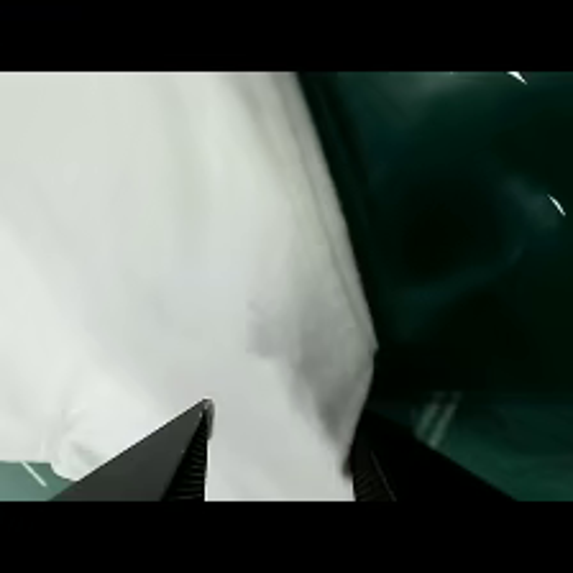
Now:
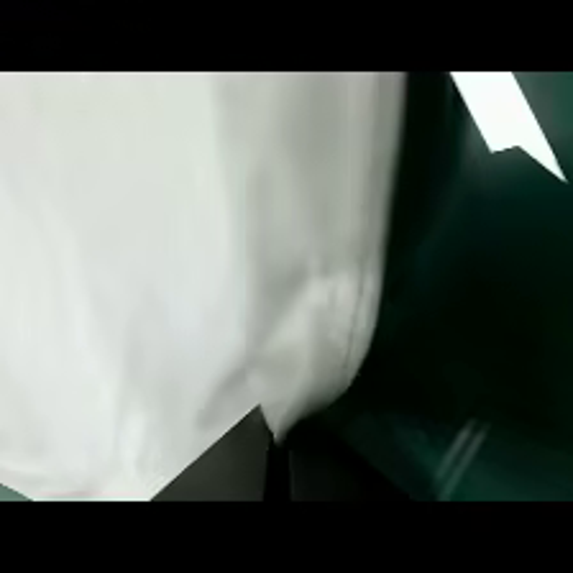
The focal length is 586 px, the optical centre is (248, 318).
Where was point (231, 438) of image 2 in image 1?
on the gripper
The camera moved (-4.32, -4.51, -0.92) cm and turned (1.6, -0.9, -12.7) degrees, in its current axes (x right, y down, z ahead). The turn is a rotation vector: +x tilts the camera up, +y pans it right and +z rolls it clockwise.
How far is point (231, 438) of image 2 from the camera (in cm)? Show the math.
Match in image 1: it moves with the camera, so can't triangulate
Depth by eye ≈ 13.6 cm
